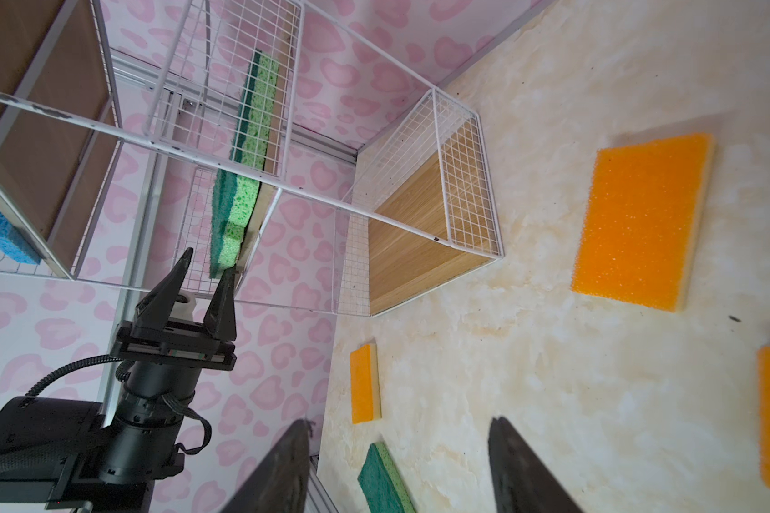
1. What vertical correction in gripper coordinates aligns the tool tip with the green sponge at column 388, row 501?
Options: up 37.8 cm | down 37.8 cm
down 37.8 cm
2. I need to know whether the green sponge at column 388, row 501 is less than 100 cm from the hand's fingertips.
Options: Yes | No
Yes
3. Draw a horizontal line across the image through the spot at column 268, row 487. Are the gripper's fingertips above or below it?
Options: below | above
above
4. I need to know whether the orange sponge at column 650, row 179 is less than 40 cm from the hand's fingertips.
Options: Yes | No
Yes
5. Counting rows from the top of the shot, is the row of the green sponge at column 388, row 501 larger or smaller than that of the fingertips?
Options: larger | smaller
larger
